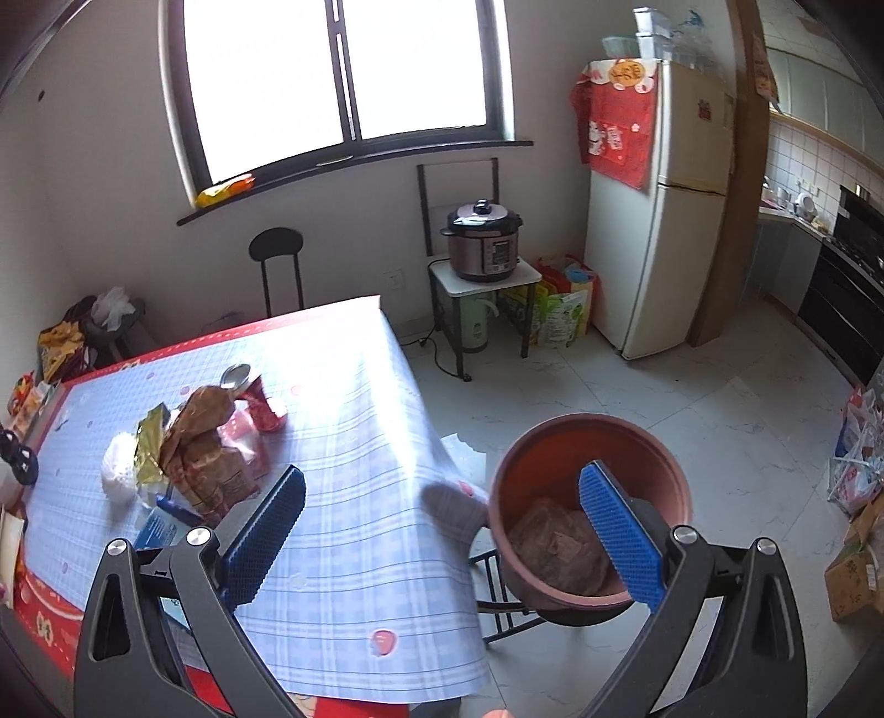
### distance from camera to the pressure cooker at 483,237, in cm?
About 111.1cm from the camera.

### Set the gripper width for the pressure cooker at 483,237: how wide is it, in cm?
Something like 28.2cm.

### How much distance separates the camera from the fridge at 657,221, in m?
0.997m, roughly.

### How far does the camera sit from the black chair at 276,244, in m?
Maybe 1.093m.

